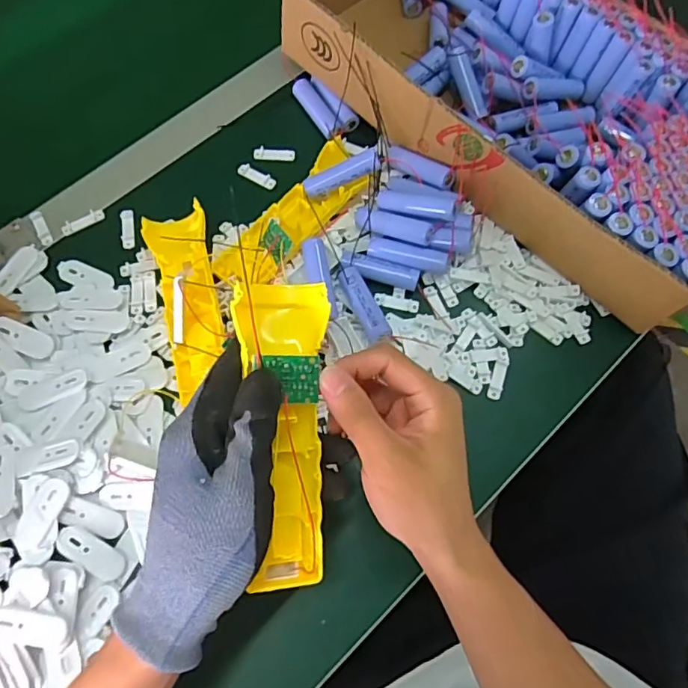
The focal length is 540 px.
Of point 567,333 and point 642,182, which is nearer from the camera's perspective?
point 642,182

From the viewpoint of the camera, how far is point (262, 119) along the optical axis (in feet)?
1.644

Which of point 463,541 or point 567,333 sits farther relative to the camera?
point 567,333

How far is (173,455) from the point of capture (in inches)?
10.22

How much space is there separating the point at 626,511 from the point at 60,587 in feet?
1.603

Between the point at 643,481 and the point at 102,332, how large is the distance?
1.695ft

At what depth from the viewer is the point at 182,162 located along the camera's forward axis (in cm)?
48.9

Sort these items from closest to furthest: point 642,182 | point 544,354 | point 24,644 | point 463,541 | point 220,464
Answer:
point 220,464, point 463,541, point 24,644, point 642,182, point 544,354

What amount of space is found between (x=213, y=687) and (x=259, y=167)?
0.405 meters

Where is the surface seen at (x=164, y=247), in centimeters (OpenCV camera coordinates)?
(-14.2, -7.7, 43.2)

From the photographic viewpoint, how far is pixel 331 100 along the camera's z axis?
19.49 inches

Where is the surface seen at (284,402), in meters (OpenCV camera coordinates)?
(-0.031, 0.030, 0.279)

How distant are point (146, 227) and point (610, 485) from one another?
1.611 ft

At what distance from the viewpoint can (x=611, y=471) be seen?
0.540 metres

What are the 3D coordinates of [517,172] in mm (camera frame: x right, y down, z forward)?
(127, -126, 399)

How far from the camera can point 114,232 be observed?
0.464 metres

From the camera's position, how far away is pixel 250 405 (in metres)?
0.263

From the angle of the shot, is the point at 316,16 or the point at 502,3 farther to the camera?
the point at 502,3

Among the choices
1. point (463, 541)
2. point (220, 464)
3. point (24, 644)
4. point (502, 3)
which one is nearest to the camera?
point (220, 464)

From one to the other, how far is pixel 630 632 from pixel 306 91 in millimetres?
572

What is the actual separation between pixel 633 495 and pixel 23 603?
521 mm

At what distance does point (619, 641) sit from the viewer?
486 millimetres

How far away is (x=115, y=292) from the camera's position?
44.1 centimetres
